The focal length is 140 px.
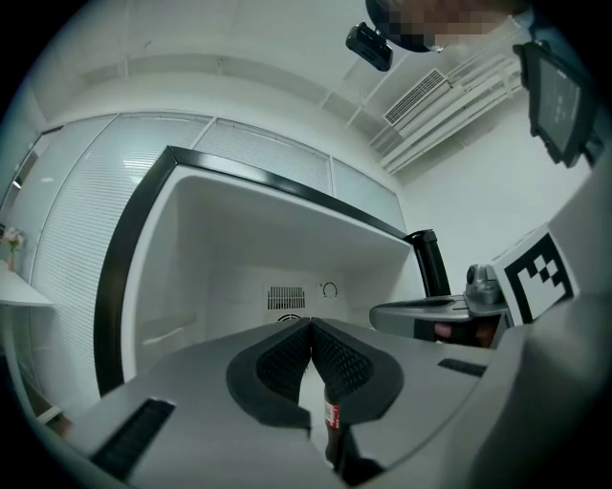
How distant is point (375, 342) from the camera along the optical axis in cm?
6.5

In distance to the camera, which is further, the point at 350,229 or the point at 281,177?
the point at 350,229

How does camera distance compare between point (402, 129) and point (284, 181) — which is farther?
point (402, 129)

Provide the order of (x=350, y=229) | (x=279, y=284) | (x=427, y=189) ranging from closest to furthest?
(x=350, y=229), (x=279, y=284), (x=427, y=189)

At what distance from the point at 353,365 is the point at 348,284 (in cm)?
33.4

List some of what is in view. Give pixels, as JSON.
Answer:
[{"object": "bottle", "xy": [331, 424]}]

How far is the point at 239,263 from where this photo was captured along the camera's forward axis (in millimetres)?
265

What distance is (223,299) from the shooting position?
232 millimetres

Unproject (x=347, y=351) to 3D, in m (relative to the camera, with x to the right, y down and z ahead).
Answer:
(0.021, 0.057, 0.066)

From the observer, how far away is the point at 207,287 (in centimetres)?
22.3

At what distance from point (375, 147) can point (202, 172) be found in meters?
2.61

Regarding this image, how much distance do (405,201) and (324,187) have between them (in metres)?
1.46

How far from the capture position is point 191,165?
0.281 ft

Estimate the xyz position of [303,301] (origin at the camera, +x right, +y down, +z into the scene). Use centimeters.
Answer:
(-1.2, 12.9, 31.7)

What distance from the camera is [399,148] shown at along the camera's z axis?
4.823 feet

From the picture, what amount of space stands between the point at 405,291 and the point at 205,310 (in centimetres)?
37.7

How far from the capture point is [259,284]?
0.28 meters

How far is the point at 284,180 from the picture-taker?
0.423ft
